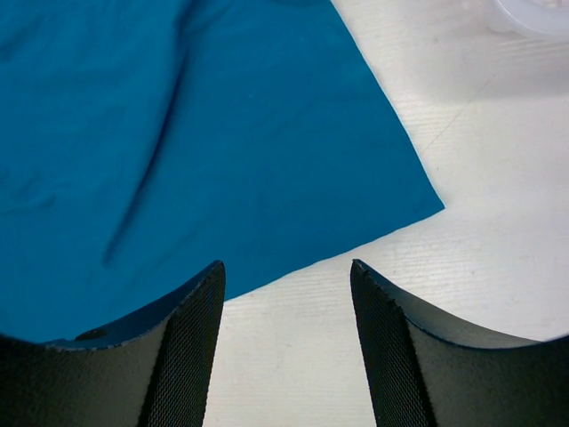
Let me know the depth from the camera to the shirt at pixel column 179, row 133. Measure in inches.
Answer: 12.0
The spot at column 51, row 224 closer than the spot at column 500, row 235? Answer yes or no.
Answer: no
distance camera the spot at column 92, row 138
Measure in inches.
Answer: 12.5
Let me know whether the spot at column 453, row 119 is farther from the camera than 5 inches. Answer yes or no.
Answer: yes
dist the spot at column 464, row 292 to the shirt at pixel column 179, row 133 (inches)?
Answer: 10.9
